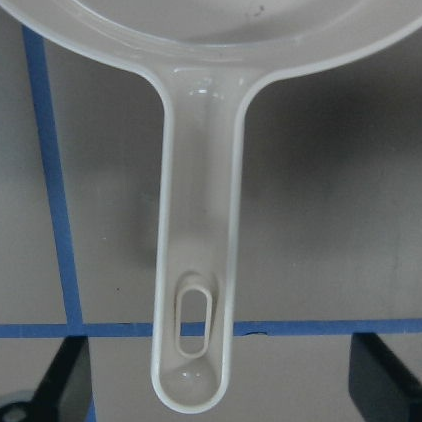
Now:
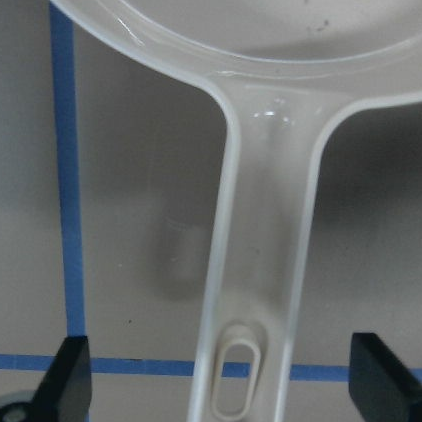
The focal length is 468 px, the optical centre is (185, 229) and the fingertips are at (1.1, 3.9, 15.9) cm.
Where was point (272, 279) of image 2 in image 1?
[217, 233]
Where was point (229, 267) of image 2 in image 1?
[178, 227]
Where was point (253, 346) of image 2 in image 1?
[205, 291]
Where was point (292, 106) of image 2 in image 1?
[219, 83]
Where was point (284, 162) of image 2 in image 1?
[216, 132]
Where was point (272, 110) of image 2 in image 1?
[204, 88]
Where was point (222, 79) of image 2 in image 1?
[156, 64]
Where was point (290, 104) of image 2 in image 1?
[217, 81]
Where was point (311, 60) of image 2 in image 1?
[251, 42]
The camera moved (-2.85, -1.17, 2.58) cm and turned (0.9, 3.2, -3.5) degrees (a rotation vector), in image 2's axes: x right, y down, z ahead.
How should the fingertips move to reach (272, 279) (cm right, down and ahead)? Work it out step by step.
Match in image 1: (217, 233)
Lens distortion: small
Corrected for the turn = (217, 233) rotated by (-0.9, -3.2, 3.5) degrees = (190, 241)
Disparity in x = 190 - 272 = -82 px
Pixels from centre = 190 - 185 = 5 px
Depth = (focal length * move right - pixels from centre * move ahead) / disparity = (468 * (-2.85) - 5 * 2.58) / (-82) = (-1333.8 - 12.9) / (-82) = -1346.7 / (-82) = 16.4 cm
Right of the camera = (x - centre x) * depth / focal length = (272 - 185) * 16.4 / 468 = 3.0 cm
Down from the camera = (y - centre y) * depth / focal length = (279 - 229) * 16.4 / 468 = 1.8 cm
From the fingertips = (right, down, depth) - fingertips = (3.0, 1.8, 16.4) - (1.1, 3.9, 15.9) = (1.9, -2.1, 0.5) cm
If I closed now, would that point be between the fingertips? no
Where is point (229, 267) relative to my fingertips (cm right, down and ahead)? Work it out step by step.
Match in image 1: (178, 227)
Lens distortion: small
Corrected for the turn = (178, 227) rotated by (-0.9, -3.2, 3.5) degrees = (152, 233)
Disparity in x = 152 - 229 = -77 px
Pixels from centre = 152 - 185 = -33 px
Depth = (focal length * move right - pixels from centre * move ahead) / disparity = (468 * (-2.85) - (-33) * 2.58) / (-77) = (-1333.8 - (-85.14)) / (-77) = -1248.66 / (-77) = 16.2 cm
Right of the camera = (x - centre x) * depth / focal length = (229 - 185) * 16.2 / 468 = 1.5 cm
Down from the camera = (y - centre y) * depth / focal length = (267 - 229) * 16.2 / 468 = 1.3 cm
From the fingertips = (right, down, depth) - fingertips = (1.5, 1.3, 16.2) - (1.1, 3.9, 15.9) = (0.4, -2.6, 0.3) cm
If I closed now, would that point be between the fingertips? no
